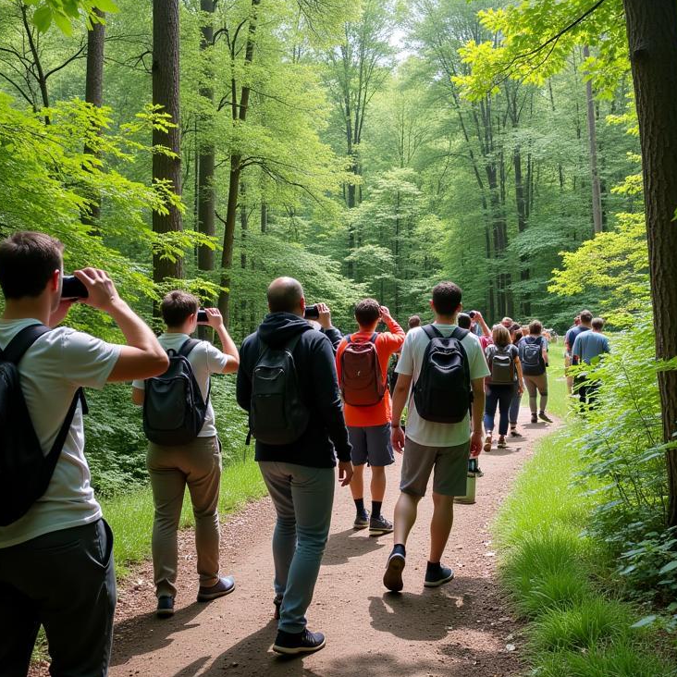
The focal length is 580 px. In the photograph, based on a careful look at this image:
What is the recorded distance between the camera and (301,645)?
3.54m

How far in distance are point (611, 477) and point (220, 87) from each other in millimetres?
12648

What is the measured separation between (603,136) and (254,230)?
18748mm

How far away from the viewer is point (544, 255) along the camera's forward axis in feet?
98.4

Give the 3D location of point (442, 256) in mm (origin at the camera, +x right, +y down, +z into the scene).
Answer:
(5733, -4560, 32085)

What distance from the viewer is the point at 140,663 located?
3543 mm

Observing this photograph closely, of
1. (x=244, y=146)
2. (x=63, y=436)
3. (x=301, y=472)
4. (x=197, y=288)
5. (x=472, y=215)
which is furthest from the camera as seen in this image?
(x=472, y=215)

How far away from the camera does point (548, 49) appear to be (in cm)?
538

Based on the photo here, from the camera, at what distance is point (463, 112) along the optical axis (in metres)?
32.7

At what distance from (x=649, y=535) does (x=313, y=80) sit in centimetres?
1411

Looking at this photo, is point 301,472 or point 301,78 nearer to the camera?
point 301,472

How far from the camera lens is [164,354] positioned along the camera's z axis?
2.22 meters

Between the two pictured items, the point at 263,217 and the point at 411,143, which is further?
the point at 411,143

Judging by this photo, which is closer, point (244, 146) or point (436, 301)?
point (436, 301)

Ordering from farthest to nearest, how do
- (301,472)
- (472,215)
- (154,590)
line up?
(472,215) > (154,590) > (301,472)

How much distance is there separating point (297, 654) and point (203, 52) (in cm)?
1276

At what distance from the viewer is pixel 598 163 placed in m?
26.9

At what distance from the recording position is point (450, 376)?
13.9ft

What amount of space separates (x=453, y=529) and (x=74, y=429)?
470 centimetres

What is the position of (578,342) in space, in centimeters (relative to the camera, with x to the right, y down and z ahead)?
(413, 5, 1015)

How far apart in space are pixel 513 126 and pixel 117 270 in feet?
100

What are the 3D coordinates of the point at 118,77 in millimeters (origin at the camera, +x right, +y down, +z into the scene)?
(-5641, -6719, 14534)

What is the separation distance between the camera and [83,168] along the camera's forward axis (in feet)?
21.0
